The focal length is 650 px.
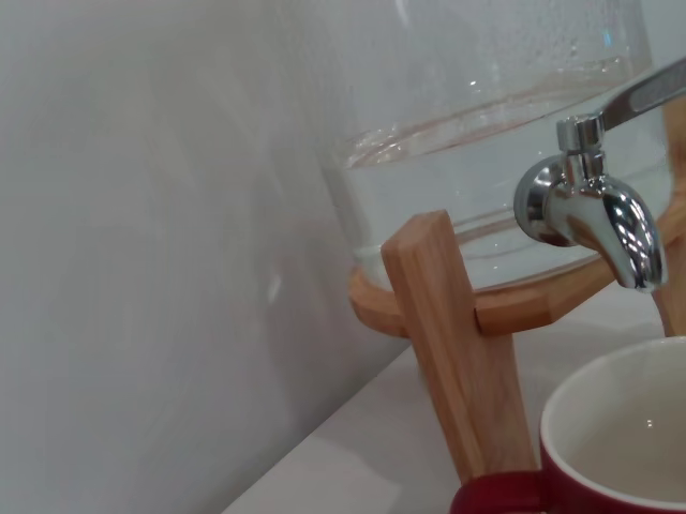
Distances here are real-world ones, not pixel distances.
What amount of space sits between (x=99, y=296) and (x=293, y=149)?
0.486ft

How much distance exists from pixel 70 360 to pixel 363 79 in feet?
0.612

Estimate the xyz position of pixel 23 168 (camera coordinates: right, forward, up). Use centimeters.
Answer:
(-13.7, 28.9, 4.0)

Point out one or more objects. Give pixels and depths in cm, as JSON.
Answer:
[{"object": "spout", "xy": [630, 240], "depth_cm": 19.7}]

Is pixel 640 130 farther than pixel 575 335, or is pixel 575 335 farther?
pixel 575 335

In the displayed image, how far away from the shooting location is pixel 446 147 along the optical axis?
0.244 meters

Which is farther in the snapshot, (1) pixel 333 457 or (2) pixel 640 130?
(1) pixel 333 457

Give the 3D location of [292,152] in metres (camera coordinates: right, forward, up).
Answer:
(-0.027, 0.398, 0.066)

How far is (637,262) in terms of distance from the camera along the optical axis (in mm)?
195

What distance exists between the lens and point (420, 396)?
0.393 metres

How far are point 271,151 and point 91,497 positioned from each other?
207 millimetres

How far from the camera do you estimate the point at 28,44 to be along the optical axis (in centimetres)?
28.9

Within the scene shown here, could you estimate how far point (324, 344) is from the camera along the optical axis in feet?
1.368

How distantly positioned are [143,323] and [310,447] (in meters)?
0.123

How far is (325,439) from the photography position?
38.3 cm

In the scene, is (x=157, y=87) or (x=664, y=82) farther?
(x=157, y=87)

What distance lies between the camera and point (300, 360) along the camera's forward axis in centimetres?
40.4

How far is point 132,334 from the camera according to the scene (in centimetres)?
32.7
